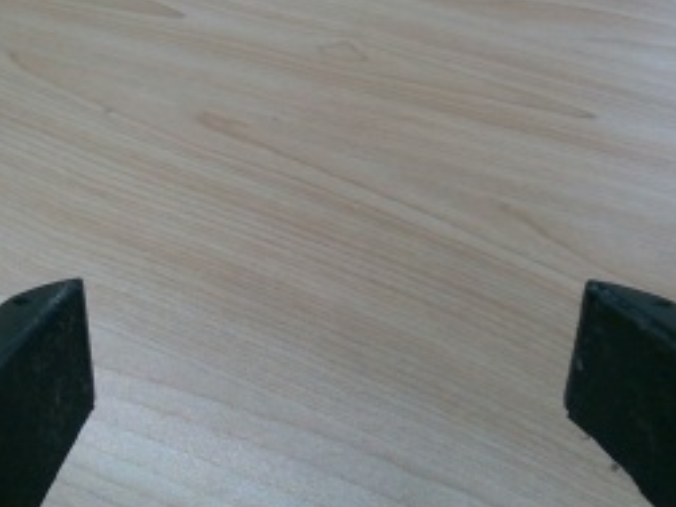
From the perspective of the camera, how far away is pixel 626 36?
0.881 feet

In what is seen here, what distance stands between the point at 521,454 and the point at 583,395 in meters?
0.072

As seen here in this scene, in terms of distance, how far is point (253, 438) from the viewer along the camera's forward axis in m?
0.159

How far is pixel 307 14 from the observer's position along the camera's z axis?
261 millimetres

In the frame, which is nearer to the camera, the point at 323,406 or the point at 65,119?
the point at 323,406

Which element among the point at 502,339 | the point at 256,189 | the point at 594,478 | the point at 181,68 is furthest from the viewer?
the point at 181,68

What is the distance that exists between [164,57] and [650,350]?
215 millimetres

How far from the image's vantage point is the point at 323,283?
0.188 meters

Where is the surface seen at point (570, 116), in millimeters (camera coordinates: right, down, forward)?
(89, -53, 238)

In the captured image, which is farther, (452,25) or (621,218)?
(452,25)

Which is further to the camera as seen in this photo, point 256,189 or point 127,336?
point 256,189

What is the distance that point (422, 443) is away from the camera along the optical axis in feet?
0.535

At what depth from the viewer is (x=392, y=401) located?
0.554 ft

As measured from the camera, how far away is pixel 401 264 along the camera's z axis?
194 millimetres

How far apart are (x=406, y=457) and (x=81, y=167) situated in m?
0.149

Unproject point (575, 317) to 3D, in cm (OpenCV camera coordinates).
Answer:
(7.3, 2.0, 19.0)

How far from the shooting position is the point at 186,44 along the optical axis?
9.61 inches

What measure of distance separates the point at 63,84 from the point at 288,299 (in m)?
0.133

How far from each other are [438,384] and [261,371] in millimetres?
52

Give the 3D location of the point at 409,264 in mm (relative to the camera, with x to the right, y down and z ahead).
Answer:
(23, 4, 195)

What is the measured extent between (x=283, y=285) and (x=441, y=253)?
5.4 cm

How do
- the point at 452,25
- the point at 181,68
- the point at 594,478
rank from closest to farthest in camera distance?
the point at 594,478 < the point at 181,68 < the point at 452,25

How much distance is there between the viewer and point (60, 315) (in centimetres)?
8.3
